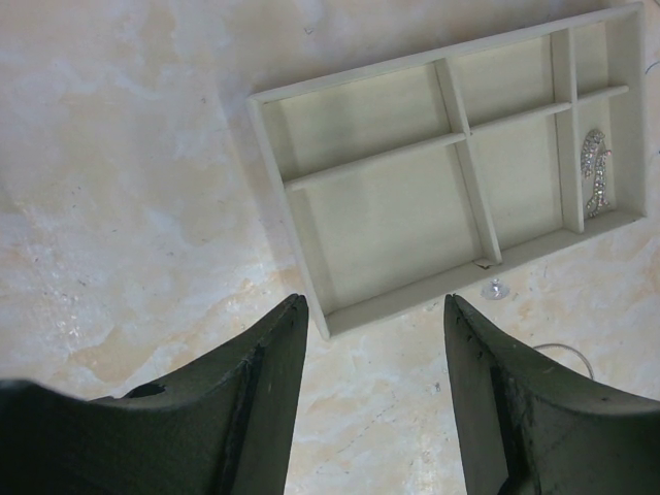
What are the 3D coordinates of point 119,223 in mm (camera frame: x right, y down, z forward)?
(-105, -12, 234)

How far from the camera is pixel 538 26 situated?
0.762 feet

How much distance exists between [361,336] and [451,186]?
109mm

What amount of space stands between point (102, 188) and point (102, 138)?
0.024 m

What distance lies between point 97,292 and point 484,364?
0.214 meters

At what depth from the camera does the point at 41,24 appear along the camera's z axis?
20.6 centimetres

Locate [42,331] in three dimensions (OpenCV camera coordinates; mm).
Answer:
(-145, 43, 240)

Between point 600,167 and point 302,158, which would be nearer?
point 302,158

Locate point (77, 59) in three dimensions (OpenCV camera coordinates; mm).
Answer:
(-114, -86, 213)

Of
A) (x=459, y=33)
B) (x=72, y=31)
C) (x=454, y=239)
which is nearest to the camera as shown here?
(x=72, y=31)

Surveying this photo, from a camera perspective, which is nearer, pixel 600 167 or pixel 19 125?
pixel 19 125

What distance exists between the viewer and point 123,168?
0.749 ft

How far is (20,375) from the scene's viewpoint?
244 millimetres

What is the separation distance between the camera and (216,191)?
0.240 m

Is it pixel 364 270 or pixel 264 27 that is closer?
pixel 264 27

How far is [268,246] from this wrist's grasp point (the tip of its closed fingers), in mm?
118

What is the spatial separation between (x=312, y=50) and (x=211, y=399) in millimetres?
206

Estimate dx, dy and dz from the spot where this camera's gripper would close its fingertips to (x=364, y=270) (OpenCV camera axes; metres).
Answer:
(0.006, -0.005, 0.119)

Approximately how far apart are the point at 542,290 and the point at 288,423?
0.248 m

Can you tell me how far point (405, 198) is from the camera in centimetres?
26.2

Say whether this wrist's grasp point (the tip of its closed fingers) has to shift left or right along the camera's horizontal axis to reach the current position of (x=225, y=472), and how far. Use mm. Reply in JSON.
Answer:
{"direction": "left", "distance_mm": 31}

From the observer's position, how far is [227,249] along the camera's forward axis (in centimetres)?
24.9

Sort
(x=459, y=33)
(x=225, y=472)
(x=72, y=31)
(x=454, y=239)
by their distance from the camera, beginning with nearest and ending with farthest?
(x=225, y=472)
(x=72, y=31)
(x=459, y=33)
(x=454, y=239)

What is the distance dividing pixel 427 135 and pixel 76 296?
0.678ft

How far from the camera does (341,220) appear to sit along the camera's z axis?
0.256 metres

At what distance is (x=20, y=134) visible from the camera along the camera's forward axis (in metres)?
0.216

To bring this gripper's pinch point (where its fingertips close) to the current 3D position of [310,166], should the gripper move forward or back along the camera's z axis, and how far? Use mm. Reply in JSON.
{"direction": "forward", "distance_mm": 96}
